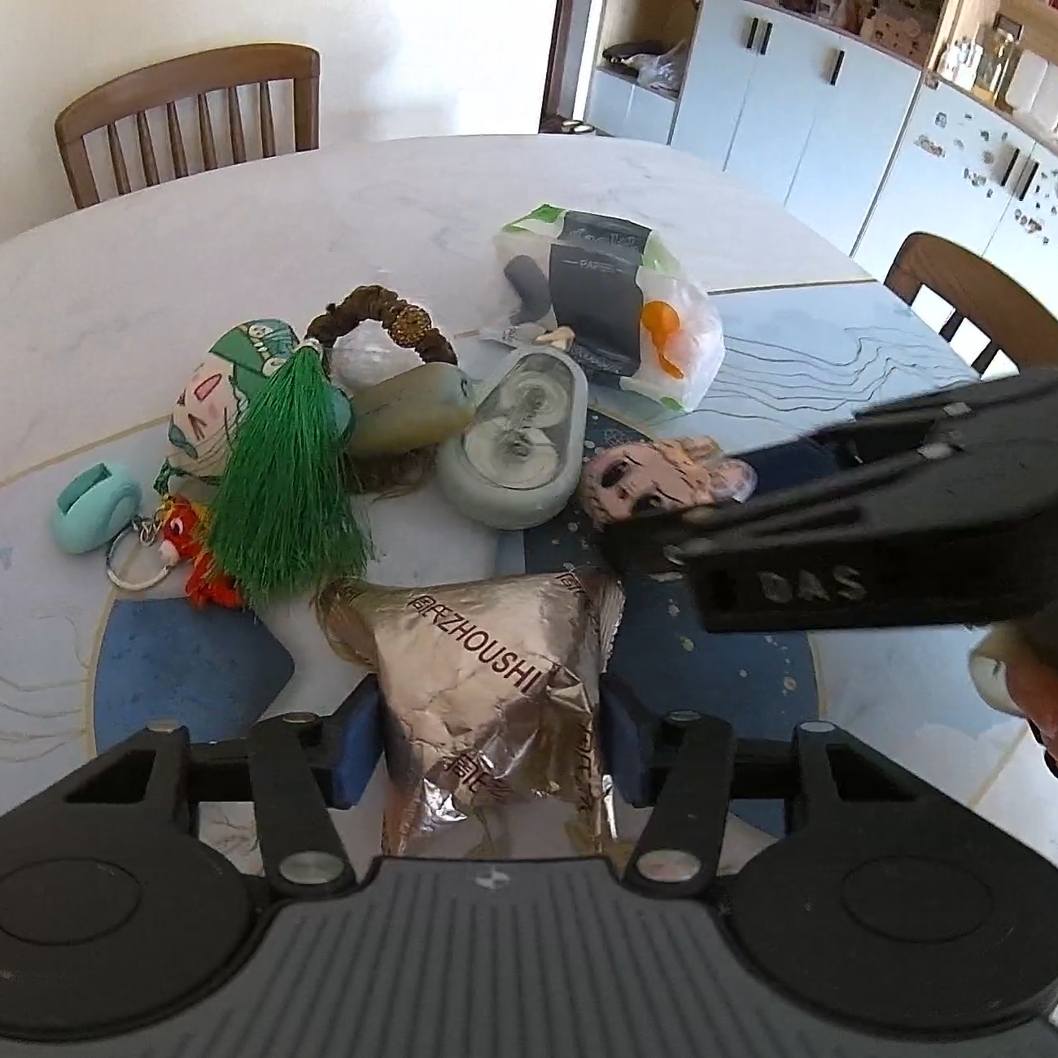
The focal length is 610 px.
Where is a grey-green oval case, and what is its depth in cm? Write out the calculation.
Location: (514, 444)
Opposite edges: (476, 404), (578, 476)
Span in pixels = √((578 - 476)² + (476 - 404)²) = 125 px
Real span ≈ 4.2 cm
Distance from the camera = focal length × real span / span in pixels = 610 × 4.2 / 125 = 20.5 cm
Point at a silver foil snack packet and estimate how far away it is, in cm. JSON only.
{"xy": [498, 684], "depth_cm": 12.4}
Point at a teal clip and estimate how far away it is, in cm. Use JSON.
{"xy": [91, 505], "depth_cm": 17.8}
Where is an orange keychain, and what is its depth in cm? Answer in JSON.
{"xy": [197, 554], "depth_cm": 18.5}
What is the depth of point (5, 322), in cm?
26.8
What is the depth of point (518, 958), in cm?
4.7
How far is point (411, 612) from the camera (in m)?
0.139
